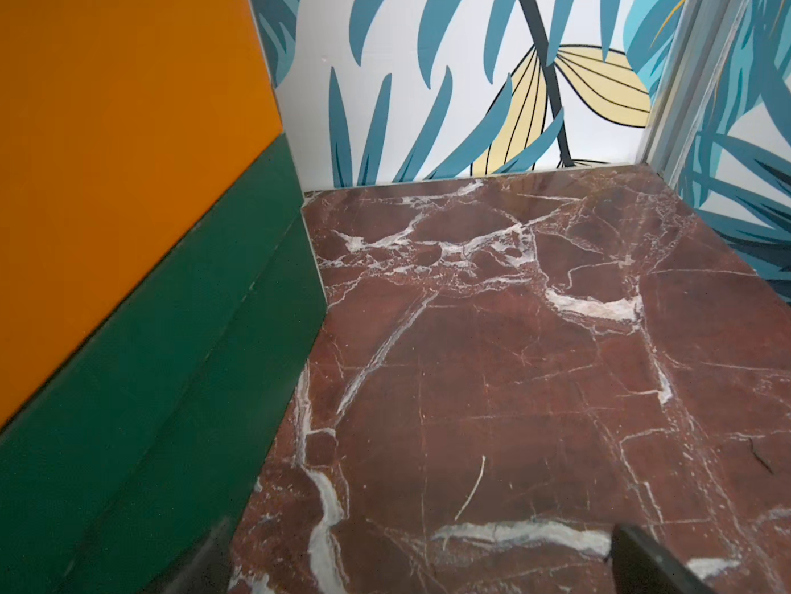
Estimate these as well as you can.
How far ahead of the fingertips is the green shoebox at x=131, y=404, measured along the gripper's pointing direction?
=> About 3.4 centimeters.
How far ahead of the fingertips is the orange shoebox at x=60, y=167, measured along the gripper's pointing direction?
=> About 3.8 centimeters.
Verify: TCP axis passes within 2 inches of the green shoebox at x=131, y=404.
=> No.
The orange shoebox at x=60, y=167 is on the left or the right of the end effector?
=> Left.
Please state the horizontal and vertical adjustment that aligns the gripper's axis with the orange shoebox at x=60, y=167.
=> Left by 9.0 centimeters, then up by 7.8 centimeters.
